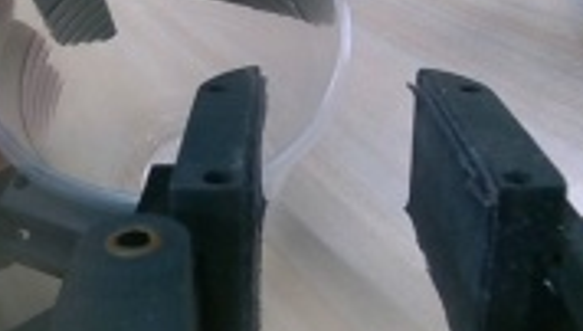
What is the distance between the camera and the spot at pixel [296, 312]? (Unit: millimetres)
about 222 millimetres

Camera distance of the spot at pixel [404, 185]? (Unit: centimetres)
about 22.7 centimetres

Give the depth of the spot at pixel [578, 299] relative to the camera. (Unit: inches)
about 2.8 inches

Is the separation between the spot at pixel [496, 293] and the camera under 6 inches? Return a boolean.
true

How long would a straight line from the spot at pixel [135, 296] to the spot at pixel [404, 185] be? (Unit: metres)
about 0.171 metres

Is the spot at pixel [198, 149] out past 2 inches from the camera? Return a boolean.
true

